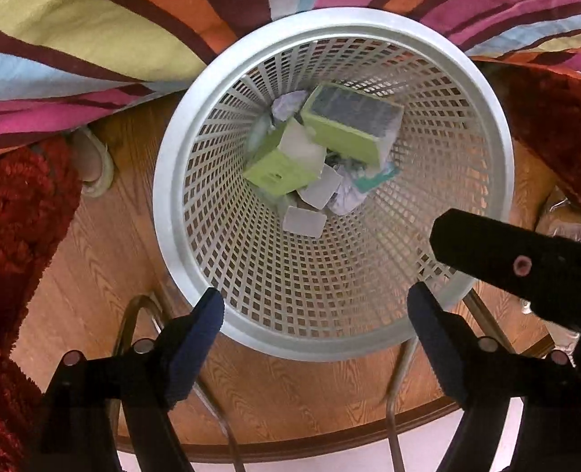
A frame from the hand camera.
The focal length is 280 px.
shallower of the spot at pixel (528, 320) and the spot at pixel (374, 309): the spot at pixel (374, 309)
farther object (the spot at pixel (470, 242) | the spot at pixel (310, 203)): the spot at pixel (310, 203)
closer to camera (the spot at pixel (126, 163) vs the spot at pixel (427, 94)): the spot at pixel (427, 94)
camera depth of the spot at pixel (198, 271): 17.9 cm
